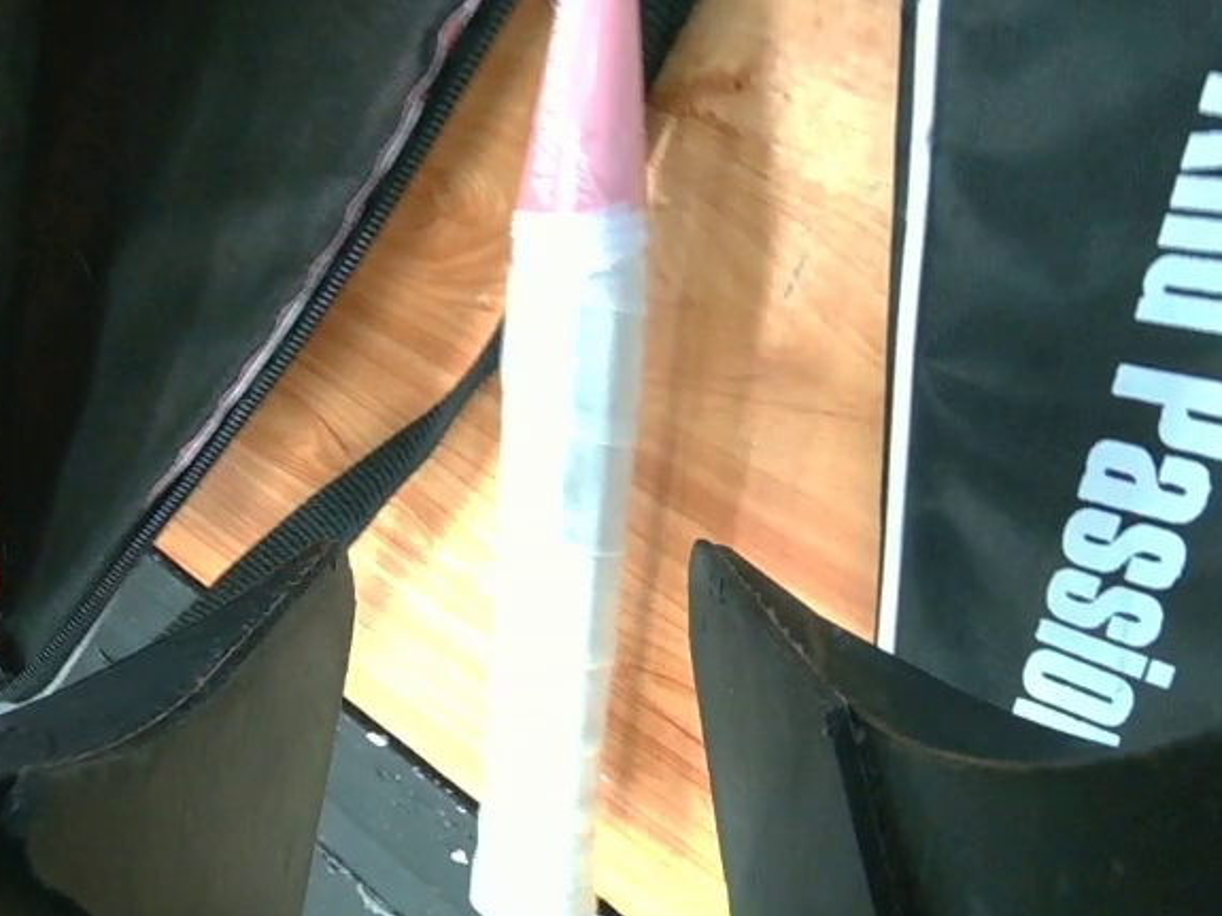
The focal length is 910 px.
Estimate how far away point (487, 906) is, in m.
0.210
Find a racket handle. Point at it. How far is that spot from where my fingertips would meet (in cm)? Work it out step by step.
Where the fingertips would meet: at (483, 564), depth ≈ 14.9 cm
Racket handle: at (576, 298), depth ≈ 15.5 cm
Forward = object depth - fingertip depth = 15.5 - 14.9 = 0.6 cm
Right of the fingertips ≈ 1.6 cm
Down from the fingertips ≈ -4.4 cm
Distance = sqrt(forward^2 + right^2 + down^2) = sqrt(0.6^2 + 1.6^2 + (-4.4)^2) = 4.7 cm
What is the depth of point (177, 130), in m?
0.212
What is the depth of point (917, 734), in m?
0.071
